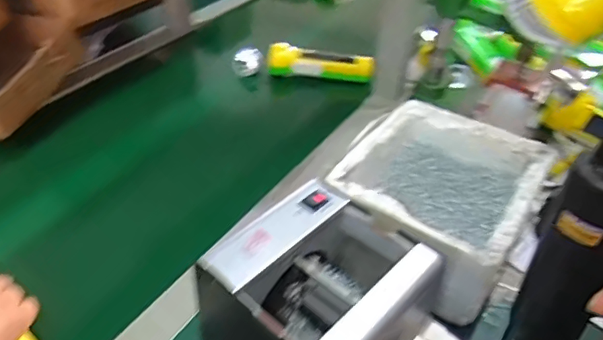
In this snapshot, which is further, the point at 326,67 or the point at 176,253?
the point at 176,253

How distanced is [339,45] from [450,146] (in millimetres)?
1033

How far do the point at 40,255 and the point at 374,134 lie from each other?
84.2 cm

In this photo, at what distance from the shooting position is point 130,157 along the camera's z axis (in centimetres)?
115.0

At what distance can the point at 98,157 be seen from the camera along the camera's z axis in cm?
111.1

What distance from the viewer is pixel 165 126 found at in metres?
1.156

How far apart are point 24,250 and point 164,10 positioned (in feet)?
1.894

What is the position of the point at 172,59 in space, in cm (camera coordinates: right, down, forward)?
(-28.1, -23.9, 108.6)

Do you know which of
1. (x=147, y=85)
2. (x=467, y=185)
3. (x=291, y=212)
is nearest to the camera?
(x=291, y=212)

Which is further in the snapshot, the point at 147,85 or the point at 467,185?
the point at 147,85

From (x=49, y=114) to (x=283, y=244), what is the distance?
2.752 feet

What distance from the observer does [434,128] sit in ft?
1.985

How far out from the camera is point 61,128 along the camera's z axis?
40.99 inches

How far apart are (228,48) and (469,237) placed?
87.9 centimetres

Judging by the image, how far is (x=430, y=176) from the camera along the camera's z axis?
59.6 cm

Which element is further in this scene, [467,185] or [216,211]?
[216,211]

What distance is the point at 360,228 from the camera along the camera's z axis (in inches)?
15.67

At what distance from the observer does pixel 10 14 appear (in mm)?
749

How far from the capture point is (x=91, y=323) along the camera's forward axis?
1123 millimetres

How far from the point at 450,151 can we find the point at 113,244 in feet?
2.836

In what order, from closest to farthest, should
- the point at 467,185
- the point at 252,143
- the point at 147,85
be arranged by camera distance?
1. the point at 467,185
2. the point at 147,85
3. the point at 252,143

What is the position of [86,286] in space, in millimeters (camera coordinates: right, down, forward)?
(-485, 264, 1131)

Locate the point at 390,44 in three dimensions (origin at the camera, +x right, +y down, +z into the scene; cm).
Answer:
(13.7, -19.6, 80.6)
